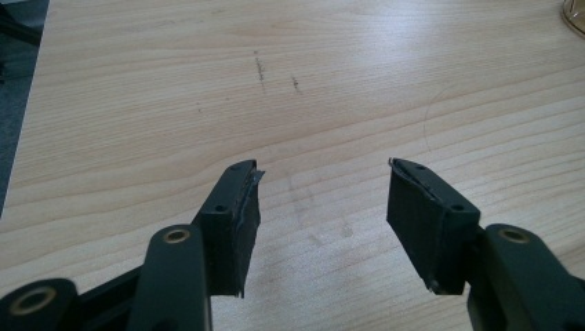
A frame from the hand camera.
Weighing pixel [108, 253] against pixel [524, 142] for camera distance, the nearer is pixel [108, 253].
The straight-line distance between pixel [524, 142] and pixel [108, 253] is 232 mm.
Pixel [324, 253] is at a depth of 142 mm.
